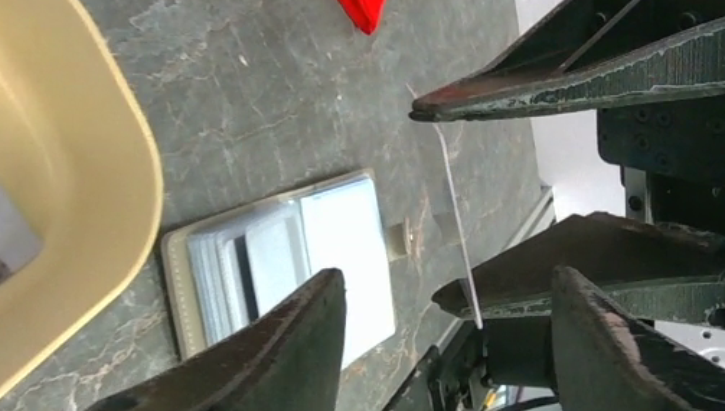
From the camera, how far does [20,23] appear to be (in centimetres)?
18.7

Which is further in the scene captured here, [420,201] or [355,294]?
[420,201]

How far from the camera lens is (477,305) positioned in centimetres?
17.3

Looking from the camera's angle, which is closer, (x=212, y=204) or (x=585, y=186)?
(x=212, y=204)

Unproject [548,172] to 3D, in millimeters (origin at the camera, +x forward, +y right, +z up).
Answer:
(760, 235, 42)

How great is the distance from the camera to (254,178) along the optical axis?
303 millimetres

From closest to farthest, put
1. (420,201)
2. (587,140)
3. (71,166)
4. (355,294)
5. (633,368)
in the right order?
(633,368)
(71,166)
(355,294)
(420,201)
(587,140)

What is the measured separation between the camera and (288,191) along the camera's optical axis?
32.5cm

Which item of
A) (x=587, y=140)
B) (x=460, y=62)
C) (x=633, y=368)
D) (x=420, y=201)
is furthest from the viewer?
(x=587, y=140)

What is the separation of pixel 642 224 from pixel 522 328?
312 millimetres

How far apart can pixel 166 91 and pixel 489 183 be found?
0.37 metres

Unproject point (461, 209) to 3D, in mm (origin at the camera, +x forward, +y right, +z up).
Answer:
(519, 85, -4)

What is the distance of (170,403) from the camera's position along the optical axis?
7.6cm

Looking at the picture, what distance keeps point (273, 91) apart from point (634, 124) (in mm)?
182

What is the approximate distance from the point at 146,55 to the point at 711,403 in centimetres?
23.8

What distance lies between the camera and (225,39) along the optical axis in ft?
0.95

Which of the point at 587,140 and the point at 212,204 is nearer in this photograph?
the point at 212,204

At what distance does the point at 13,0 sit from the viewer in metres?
0.18

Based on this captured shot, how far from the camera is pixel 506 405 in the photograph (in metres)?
0.56

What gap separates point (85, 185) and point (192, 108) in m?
0.07

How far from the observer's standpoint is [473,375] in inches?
19.11

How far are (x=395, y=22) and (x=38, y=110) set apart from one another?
272mm

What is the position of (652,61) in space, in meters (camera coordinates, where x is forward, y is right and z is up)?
(0.142, 0.070, 0.035)
